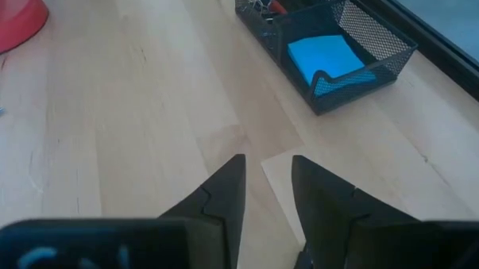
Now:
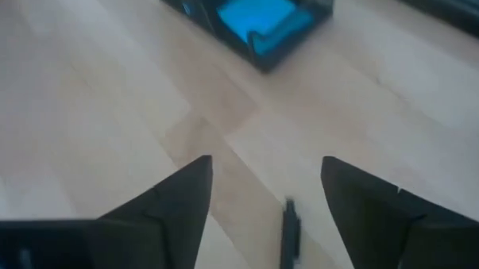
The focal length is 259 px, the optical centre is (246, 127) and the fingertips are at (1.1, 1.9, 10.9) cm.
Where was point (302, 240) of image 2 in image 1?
out of view
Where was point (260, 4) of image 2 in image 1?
[329, 51]
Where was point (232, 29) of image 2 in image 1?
[297, 64]
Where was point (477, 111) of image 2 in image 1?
out of view
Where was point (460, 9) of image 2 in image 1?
out of view
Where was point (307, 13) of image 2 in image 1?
[371, 74]
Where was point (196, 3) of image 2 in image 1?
[275, 34]
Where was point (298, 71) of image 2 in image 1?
[348, 123]
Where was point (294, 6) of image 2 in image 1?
[362, 64]
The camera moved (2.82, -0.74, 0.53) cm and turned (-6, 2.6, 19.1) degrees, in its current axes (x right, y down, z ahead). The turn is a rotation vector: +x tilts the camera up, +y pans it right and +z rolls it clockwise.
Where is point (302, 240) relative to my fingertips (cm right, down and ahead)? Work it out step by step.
Same point in image 1: out of view, so can't triangulate
Depth by eye ≈ 19.1 cm
Right of the camera = (x - centre x) × depth / focal length = (302 - 246) × 19.1 / 259 = 4.1 cm
Down from the camera = (y - centre y) × depth / focal length = (240 - 127) × 19.1 / 259 = 8.3 cm
From the fingertips = (right, down, depth) - fingertips = (4.1, 8.3, 19.1) - (1.1, 1.9, 10.9) = (3.0, 6.4, 8.2) cm
If I closed now, would that point be between the fingertips? no
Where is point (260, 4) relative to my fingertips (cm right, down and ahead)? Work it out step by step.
Same point in image 1: (329, 51)
Lens distortion: small
Without the rotation = (329, 51) rotated by (6, -2.6, -19.1) degrees = (285, 0)
Disparity in x = 285 - 260 = 25 px
Pixels from centre = 285 - 246 = 39 px
Depth = (focal length × move right - pixels from centre × move ahead) / disparity = (259 × 2.82 - 39 × 0.53) / 25 = (730.38 - 20.67) / 25 = 709.71 / 25 = 28.4 cm
Right of the camera = (x - centre x) × depth / focal length = (260 - 246) × 28.4 / 259 = 1.5 cm
Down from the camera = (y - centre y) × depth / focal length = (4 - 127) × 28.4 / 259 = -13.5 cm
From the fingertips = (right, down, depth) - fingertips = (1.5, -13.5, 28.4) - (1.1, 1.9, 10.9) = (0.4, -15.4, 17.5) cm
If I closed now, would that point be between the fingertips? no
